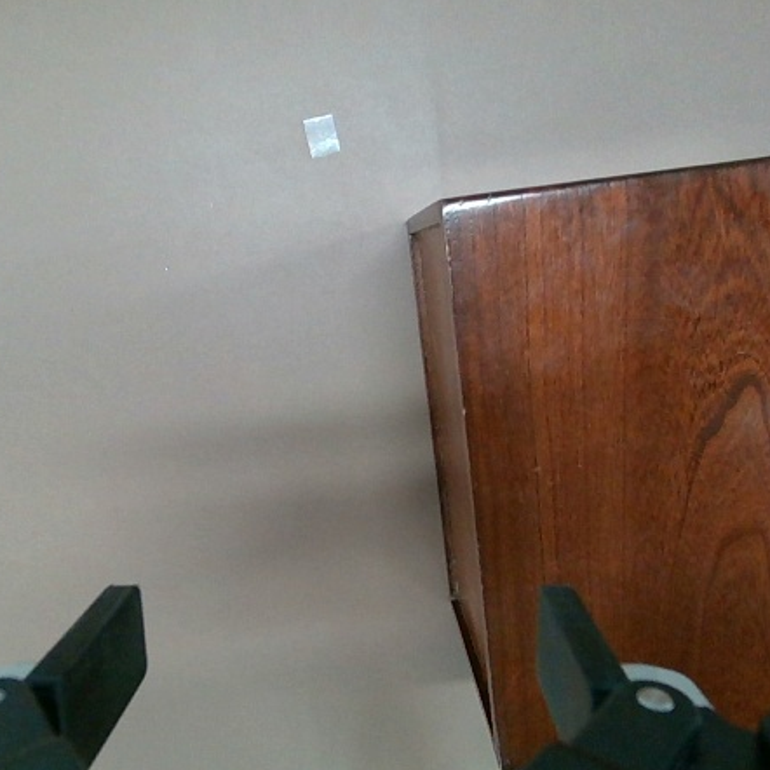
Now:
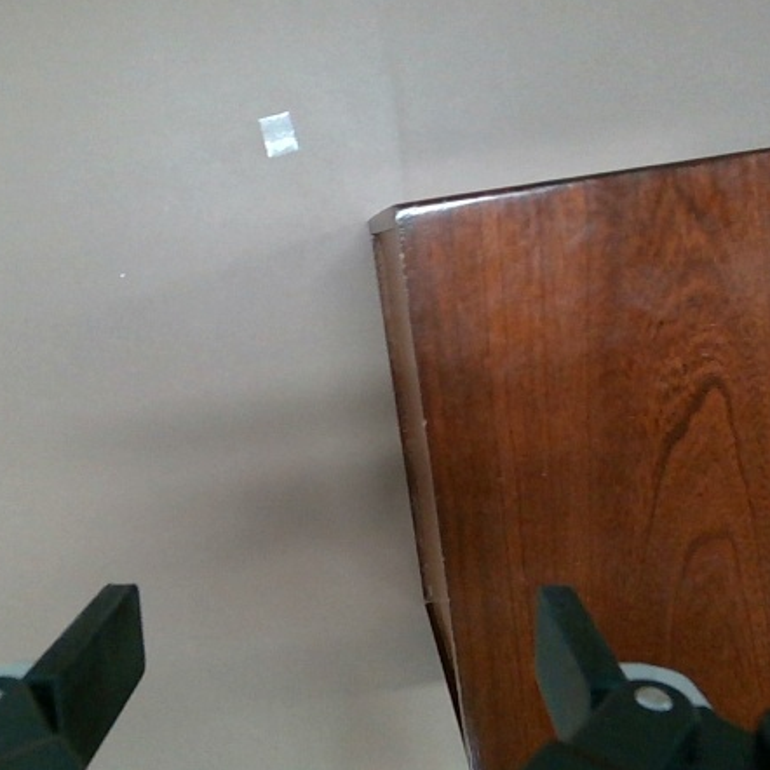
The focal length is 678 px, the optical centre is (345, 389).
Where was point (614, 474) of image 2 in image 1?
[648, 468]
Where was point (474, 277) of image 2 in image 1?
[516, 271]
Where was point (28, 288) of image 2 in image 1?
[76, 279]
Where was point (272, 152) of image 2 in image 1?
[315, 153]
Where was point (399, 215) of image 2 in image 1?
[446, 209]
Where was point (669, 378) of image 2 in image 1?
[705, 375]
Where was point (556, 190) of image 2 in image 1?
[598, 188]
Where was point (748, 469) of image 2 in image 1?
out of view
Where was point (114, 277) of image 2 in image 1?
[158, 271]
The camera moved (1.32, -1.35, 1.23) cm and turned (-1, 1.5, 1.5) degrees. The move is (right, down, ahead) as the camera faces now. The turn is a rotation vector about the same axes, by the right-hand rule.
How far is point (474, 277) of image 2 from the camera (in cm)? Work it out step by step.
Same point in image 1: (516, 271)
Lens distortion: small
Corrected for the turn = (516, 271) rotated by (1, -1.5, -1.5) degrees = (494, 255)
Shift in y = 255 - 277 = -22 px
Pixels from centre = 255 - 389 = -134 px
Depth = (focal length * move down - pixels from centre * move ahead) / shift = (678 * (-1.35) - (-134) * 1.23) / (-22) = (-915.3 - (-164.82)) / (-22) = -750.48 / (-22) = 34.1 cm
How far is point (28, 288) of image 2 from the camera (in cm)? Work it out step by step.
Same point in image 1: (76, 279)
Lens distortion: small
Corrected for the turn = (76, 279) rotated by (1, -1.5, -1.5) degrees = (51, 273)
Shift in x = 51 - 28 = 23 px
Pixels from centre = 51 - 345 = -294 px
Depth = (focal length * move right - pixels from centre * move ahead) / shift = (678 * 1.32 - (-294) * 1.23) / 23 = (894.96 - (-361.62)) / 23 = 1256.58 / 23 = 54.6 cm
